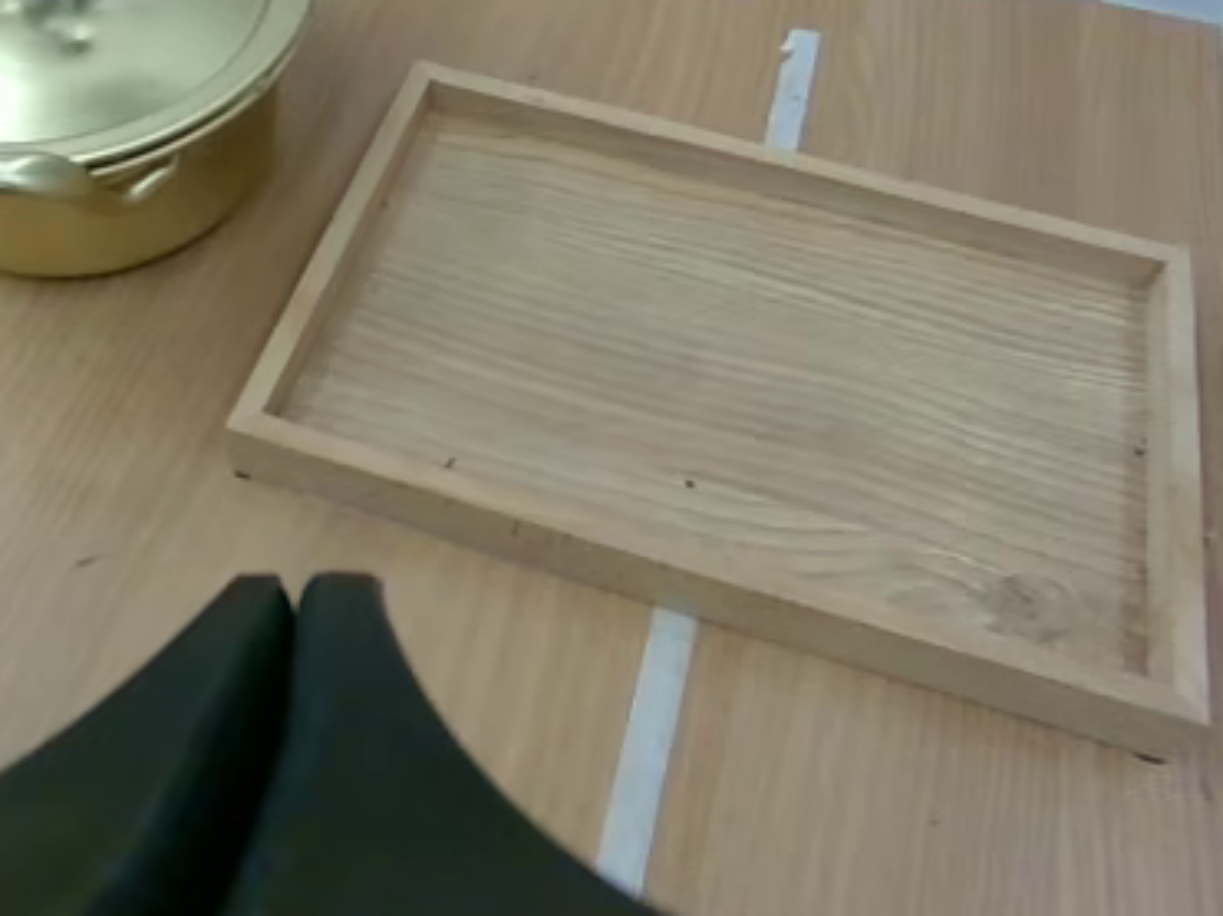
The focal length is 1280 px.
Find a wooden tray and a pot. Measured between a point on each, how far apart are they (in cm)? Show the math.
Wooden tray: at (858, 420), depth ≈ 37.8 cm
Pot: at (37, 18), depth ≈ 38.2 cm
Difference in the image plane ≈ 27.2 cm
Depth difference = 38.2 − 37.8 = 0.4 cm
Distance = √(difference in the image plane² + depth difference²) = √(27.2² + 0.4²) = 27.2 cm
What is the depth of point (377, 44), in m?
0.490
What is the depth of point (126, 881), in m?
0.064
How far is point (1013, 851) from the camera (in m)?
0.312
